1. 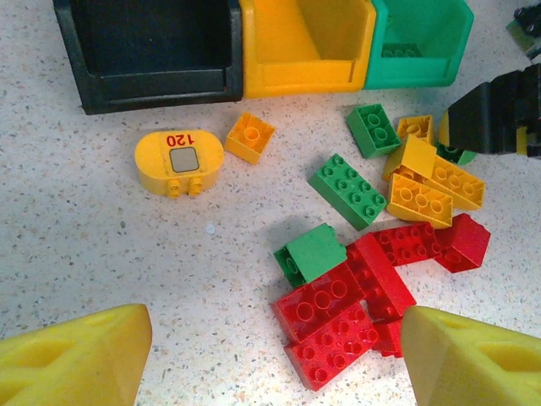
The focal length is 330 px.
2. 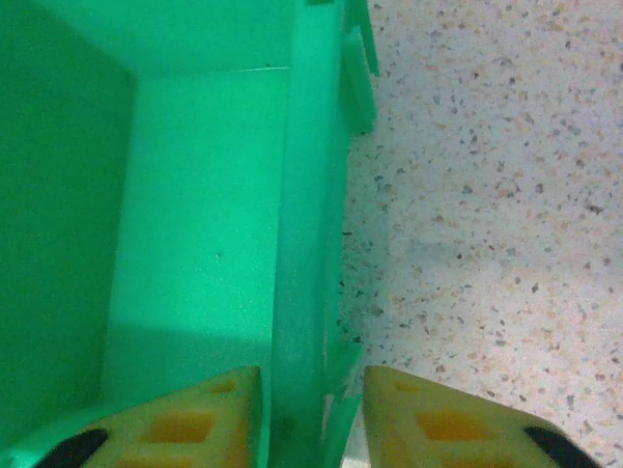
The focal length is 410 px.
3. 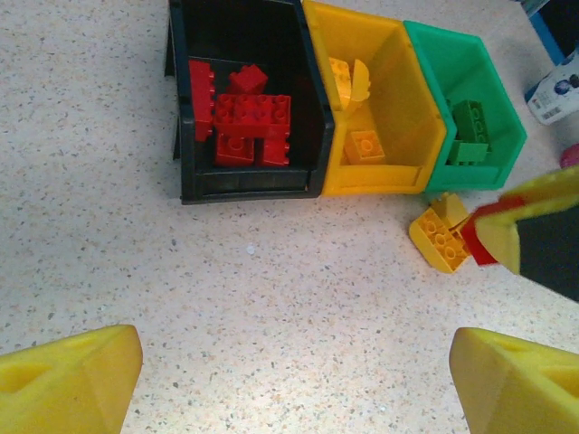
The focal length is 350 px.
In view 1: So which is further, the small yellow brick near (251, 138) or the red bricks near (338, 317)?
the small yellow brick

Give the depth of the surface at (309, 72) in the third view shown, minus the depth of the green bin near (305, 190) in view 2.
8.6 inches

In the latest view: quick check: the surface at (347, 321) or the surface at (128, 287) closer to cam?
the surface at (128, 287)

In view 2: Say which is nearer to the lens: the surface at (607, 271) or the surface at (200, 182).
the surface at (607, 271)

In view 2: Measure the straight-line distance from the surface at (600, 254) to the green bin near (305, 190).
4.4 inches

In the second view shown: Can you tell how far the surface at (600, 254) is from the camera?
5.3 inches

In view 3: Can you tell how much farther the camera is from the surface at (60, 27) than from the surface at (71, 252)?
2.4 inches

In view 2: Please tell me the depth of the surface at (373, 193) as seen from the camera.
6.1 inches

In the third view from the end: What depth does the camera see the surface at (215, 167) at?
9.5 inches

